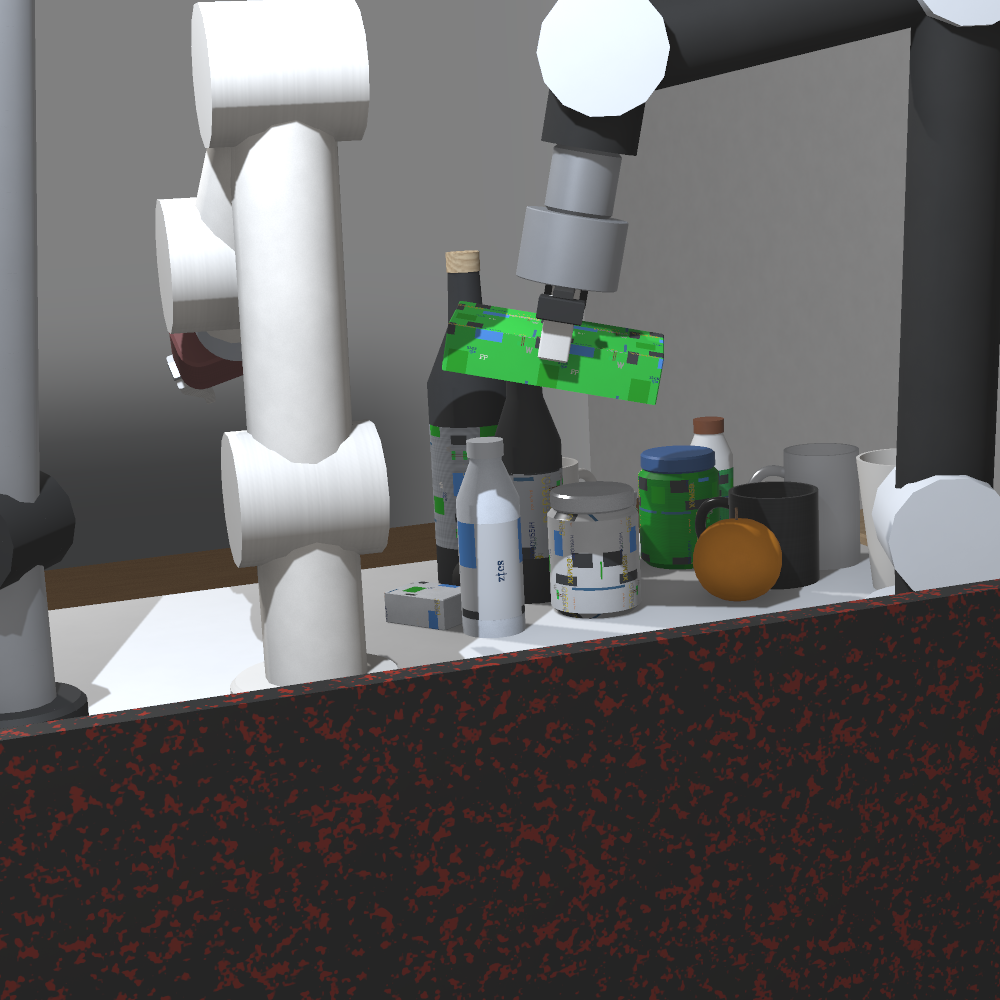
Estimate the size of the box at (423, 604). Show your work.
Real span ≈ 6.8 cm
Edge pixels: (385, 600), (461, 609)
Span in the image = √((461 − 385)² + (609 − 600)²) = 77 px
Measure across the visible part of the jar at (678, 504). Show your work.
Real span ≈ 11.3 cm
Edge pixels: (677, 446), (681, 568)
Span in the image = √((681 − 677)² + (568 − 446)²) = 122 px
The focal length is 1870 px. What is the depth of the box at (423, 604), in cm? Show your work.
Depth = focal length × real span ÷ span in the image = 1870 × 6.8 ÷ 77 = 165.1 cm
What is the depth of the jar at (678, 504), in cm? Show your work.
Depth = focal length × real span ÷ span in the image = 1870 × 11.3 ÷ 122 = 173.2 cm
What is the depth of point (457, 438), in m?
1.649
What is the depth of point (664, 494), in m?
1.709
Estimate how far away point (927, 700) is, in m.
1.117
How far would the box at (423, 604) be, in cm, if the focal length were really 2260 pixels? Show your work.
Depth = focal length × real span ÷ span in the image = 2260 × 6.8 ÷ 77 = 199.6 cm
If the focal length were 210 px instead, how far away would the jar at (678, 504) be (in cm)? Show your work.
Depth = focal length × real span ÷ span in the image = 210 × 11.3 ÷ 122 = 19.5 cm
